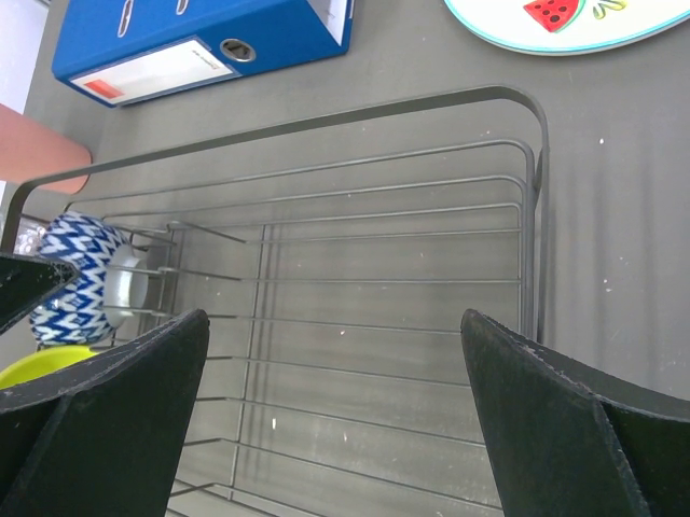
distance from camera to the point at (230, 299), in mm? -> 366 mm or so.
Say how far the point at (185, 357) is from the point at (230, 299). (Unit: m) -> Roughly 0.245 m.
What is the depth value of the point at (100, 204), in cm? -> Around 48.8 cm.
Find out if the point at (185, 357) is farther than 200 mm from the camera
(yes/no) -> No
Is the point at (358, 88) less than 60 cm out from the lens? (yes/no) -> Yes
